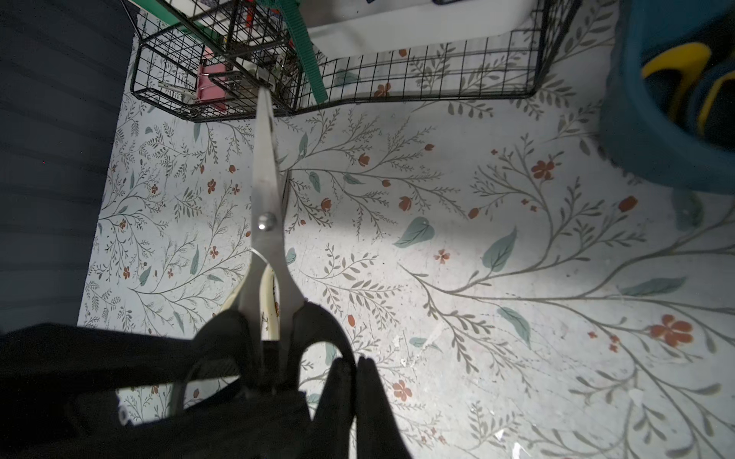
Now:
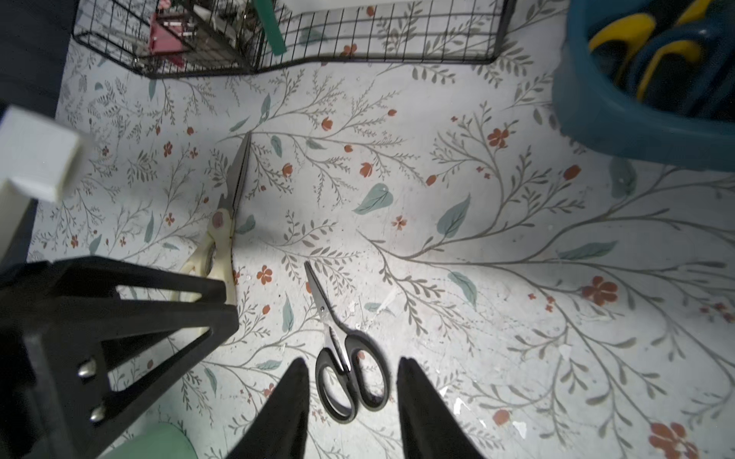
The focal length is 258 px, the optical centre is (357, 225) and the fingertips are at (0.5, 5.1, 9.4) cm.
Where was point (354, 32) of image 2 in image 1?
[389, 72]
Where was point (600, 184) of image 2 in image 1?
[661, 216]
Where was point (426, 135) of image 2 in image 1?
[465, 168]
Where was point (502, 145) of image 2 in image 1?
[547, 177]
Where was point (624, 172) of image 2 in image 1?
[688, 203]
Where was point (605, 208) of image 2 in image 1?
[670, 241]
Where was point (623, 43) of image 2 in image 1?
[677, 71]
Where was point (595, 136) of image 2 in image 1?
[651, 167]
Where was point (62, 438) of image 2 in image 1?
out of view
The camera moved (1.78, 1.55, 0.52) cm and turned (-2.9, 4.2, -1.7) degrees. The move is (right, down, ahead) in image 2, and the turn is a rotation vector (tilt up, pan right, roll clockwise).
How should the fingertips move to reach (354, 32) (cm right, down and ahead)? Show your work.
Match in image 1: (389, 72)
Lens distortion: small, but non-square pixels can throw off triangulation
Estimated depth ≈ 22.4 cm
Right of the camera ≈ -0.2 cm
Down from the camera ≈ -15.7 cm
From the fingertips = (right, down, depth) - fingertips = (-0.2, -15.7, 22.4) - (0.5, 5.1, 9.4) = (-0.7, -20.8, 13.0) cm
Between the fingers? no
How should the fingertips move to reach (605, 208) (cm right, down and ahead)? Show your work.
Match in image 1: (670, 241)
Lens distortion: small
With the camera's turn undone = (670, 241) rotated by (2.9, -4.2, 1.7) degrees = (626, 235)
Disparity in y = 235 - 208 = 27 px
Pixels from centre = 235 - 225 = 10 px
Depth = (focal length · move down - pixels from centre · move ahead) / disparity = (258 · 1.55 - 10 · 0.52) / 27 = (399.9 - 5.2) / 27 = 394.7 / 27 = 14.6 cm
Right of the camera ≈ 14.2 cm
Down from the camera ≈ -0.9 cm
From the fingertips = (right, down, depth) - fingertips = (14.2, -0.9, 14.6) - (0.5, 5.1, 9.4) = (13.7, -6.0, 5.2) cm
Between the fingers? no
